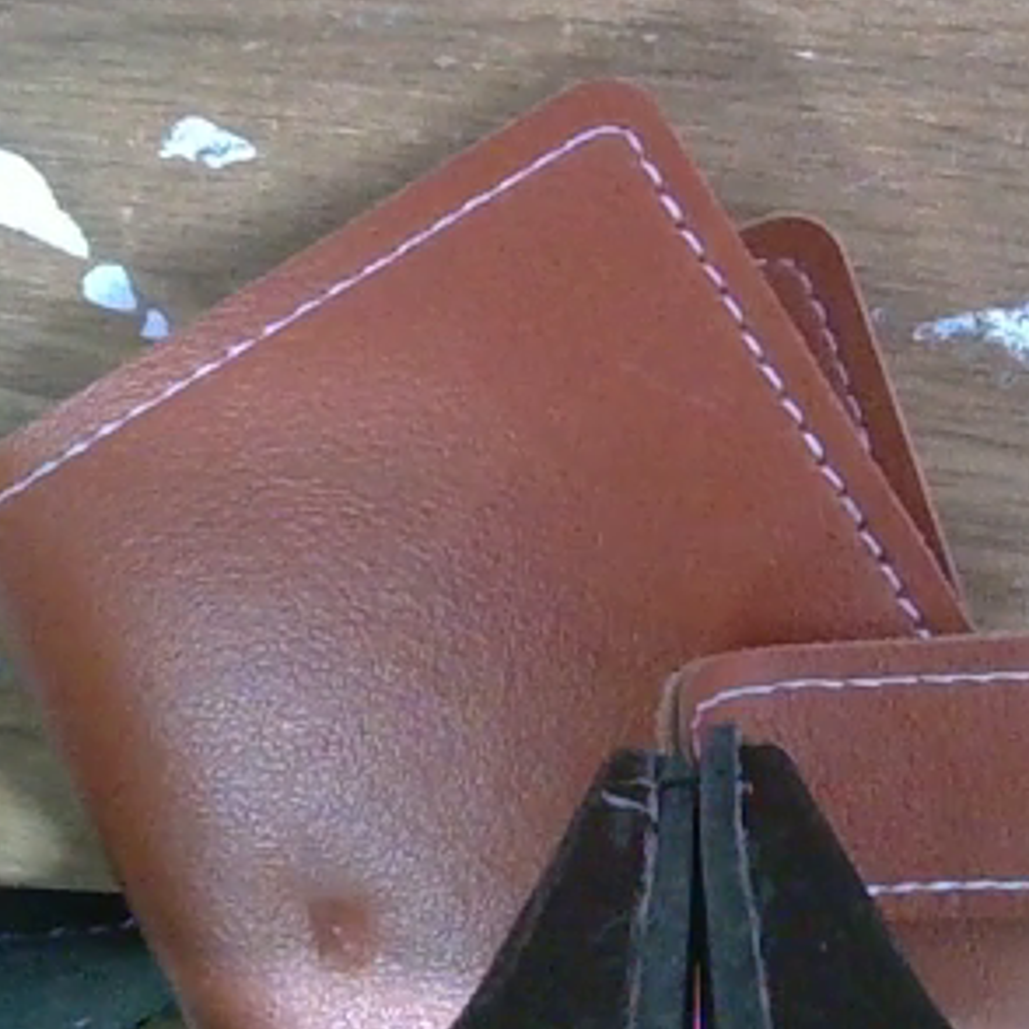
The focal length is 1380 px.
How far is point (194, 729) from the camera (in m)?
0.108
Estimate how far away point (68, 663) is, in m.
0.110
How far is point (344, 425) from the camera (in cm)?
10.6
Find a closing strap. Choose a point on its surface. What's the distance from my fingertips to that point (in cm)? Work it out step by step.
Where the fingertips would meet: at (698, 826), depth ≈ 9.6 cm
Closing strap: at (953, 754), depth ≈ 10.1 cm
Ahead = object depth - fingertip depth = 10.1 - 9.6 = 0.5 cm
Right of the fingertips ≈ 1.9 cm
Down from the fingertips ≈ -0.4 cm
Total distance = √(ahead² + right² + down²) = √(0.5² + 1.9² + (-0.4)²) = 2.0 cm
